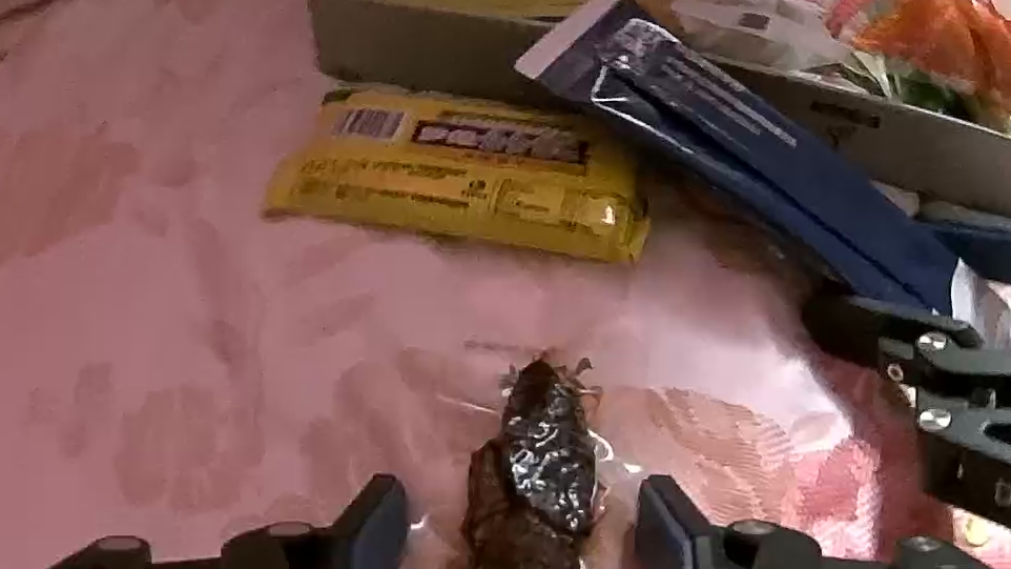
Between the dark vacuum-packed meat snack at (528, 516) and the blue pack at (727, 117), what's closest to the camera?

Of the two, the dark vacuum-packed meat snack at (528, 516) and the blue pack at (727, 117), the one nearest the camera is the dark vacuum-packed meat snack.

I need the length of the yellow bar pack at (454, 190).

In real life, the yellow bar pack at (454, 190) is about 10.6 cm long.

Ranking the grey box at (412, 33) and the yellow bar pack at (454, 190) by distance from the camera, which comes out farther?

In this photo, of the grey box at (412, 33) and the yellow bar pack at (454, 190), the more distant one is the grey box.

